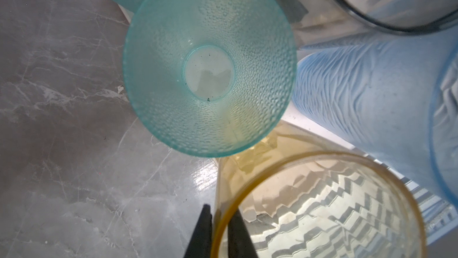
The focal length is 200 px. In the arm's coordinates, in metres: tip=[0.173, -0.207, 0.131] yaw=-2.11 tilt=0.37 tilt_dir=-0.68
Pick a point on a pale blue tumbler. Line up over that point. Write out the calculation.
Pale blue tumbler: at (411, 97)
Spot straight below the gripper: (212, 142)
Offset right in the picture ≈ 0.074 m
Offset up in the picture ≈ 0.055 m
Picture right, in the arm's axes = (cos(yaw), sin(yaw)) = (cos(-2.11), sin(-2.11)) = (-0.513, -0.858)
Picture up, in the arm's axes = (-sin(yaw), cos(yaw)) = (0.858, -0.513)
Move = offset right × picture right + offset up × picture up = 0.074 × (-0.513, -0.858) + 0.055 × (0.858, -0.513) = (0.009, -0.092) m
Goal = tip + move = (0.173, -0.207) + (0.009, -0.092) = (0.182, -0.299) m
Distance to move = √(0.009² + (-0.092)²) = 0.092 m
Lined up before the move (within 0.02 m)? 0.092 ≥ 0.02, so no
